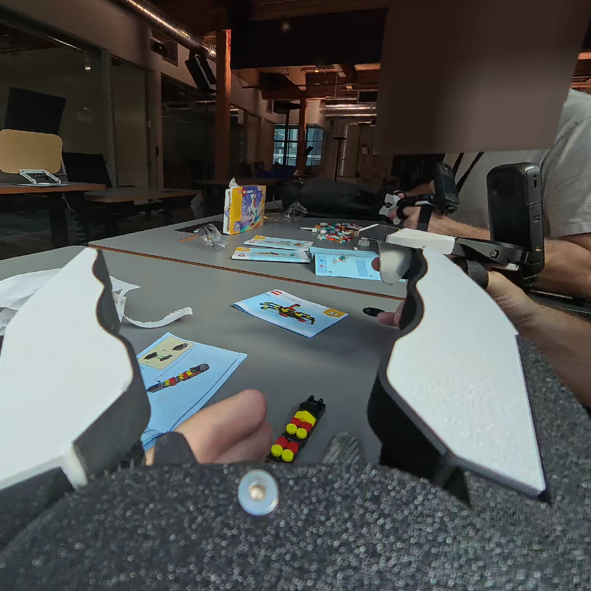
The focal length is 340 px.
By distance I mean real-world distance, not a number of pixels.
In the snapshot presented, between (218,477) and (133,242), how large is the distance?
87.0 cm

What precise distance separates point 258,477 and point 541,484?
0.150 feet

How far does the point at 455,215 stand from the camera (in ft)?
2.743

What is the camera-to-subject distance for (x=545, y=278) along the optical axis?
0.618 meters

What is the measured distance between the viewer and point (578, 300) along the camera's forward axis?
64.4 cm

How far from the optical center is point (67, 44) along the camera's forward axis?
361.7cm

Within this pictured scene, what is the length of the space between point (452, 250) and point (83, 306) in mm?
293

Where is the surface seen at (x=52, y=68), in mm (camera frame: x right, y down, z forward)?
(-2955, -2761, 3527)

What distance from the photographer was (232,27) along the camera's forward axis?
4443mm

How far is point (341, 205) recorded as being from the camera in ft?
4.696

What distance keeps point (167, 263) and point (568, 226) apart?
73.6 cm

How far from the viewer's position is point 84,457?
6.0 cm

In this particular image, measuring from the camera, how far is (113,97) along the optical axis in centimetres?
436.0

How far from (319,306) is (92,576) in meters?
0.490

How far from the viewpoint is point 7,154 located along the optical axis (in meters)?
1.602

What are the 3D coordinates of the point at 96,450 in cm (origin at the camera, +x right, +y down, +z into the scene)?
(-3.8, 2.9, 6.3)

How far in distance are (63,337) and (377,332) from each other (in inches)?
16.46

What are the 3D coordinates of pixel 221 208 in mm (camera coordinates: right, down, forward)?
(-1000, -1179, 4304)
